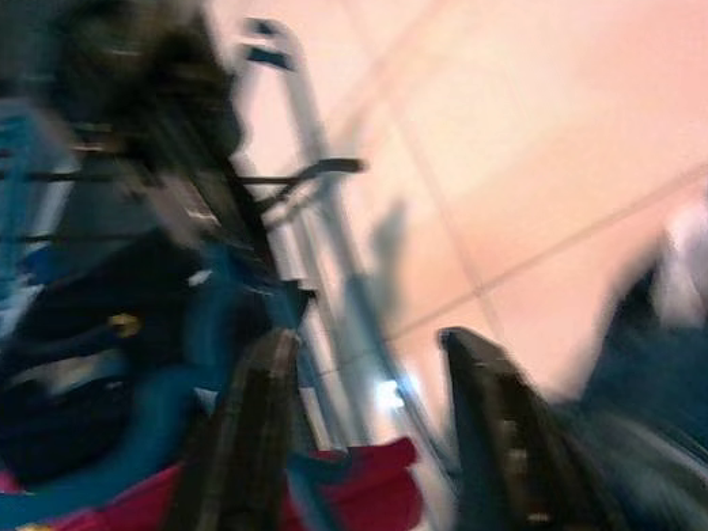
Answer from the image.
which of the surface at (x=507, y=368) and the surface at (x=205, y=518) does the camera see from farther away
the surface at (x=507, y=368)

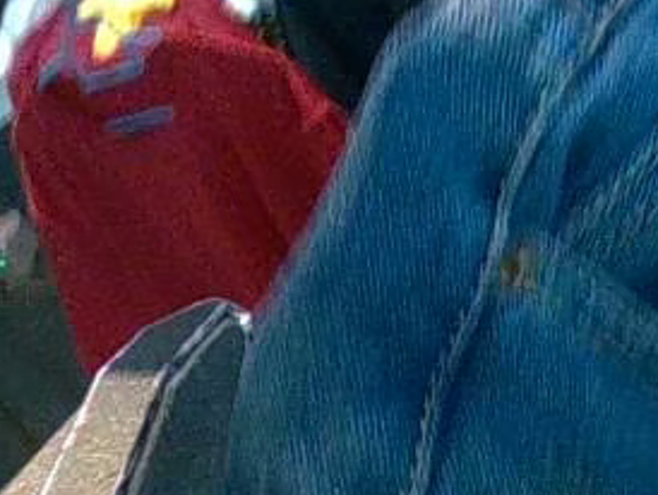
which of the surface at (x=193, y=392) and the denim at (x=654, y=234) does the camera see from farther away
the denim at (x=654, y=234)

